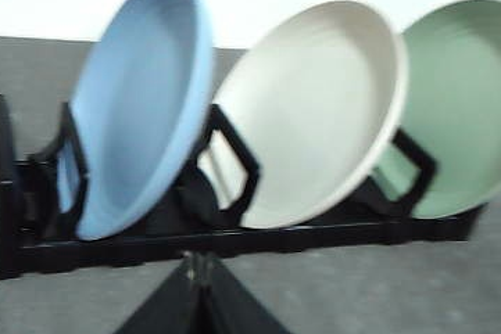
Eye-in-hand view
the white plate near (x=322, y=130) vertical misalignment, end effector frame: down by 9.2cm
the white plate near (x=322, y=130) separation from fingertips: 38.6cm
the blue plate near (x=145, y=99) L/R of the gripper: left
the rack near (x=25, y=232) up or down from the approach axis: down
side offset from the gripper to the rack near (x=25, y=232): left by 12.2cm
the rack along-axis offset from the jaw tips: 27.7cm
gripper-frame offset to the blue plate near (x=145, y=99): left by 4.2cm, down by 6.0cm, forward by 34.3cm
